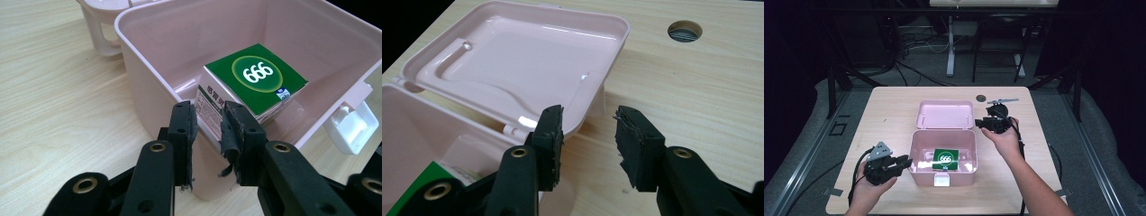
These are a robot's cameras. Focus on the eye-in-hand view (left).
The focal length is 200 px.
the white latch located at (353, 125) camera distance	15 cm
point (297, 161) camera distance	6 cm
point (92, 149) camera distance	22 cm
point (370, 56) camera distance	20 cm
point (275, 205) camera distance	7 cm
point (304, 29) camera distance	24 cm
